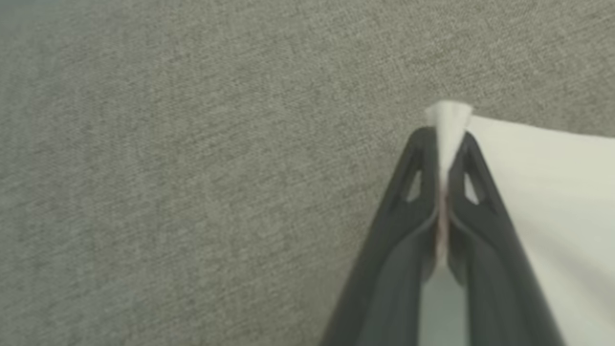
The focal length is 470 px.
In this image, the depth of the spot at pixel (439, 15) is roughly 13.5 centimetres.
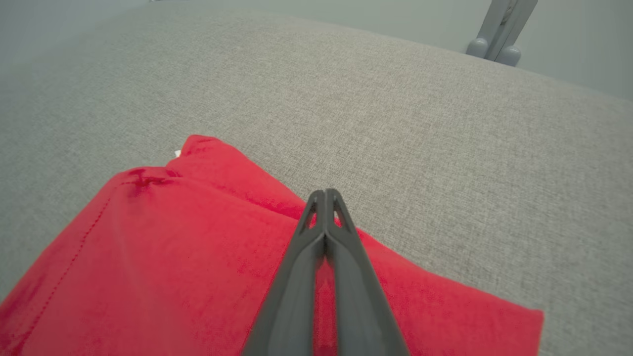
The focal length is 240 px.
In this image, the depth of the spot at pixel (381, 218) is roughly 14.3 centimetres.
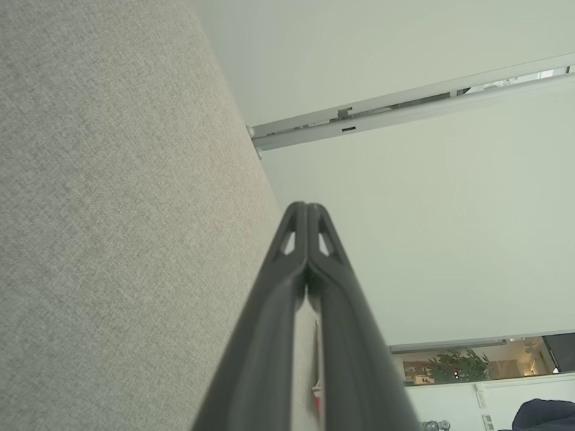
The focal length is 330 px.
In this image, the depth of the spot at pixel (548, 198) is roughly 81.4 centimetres.
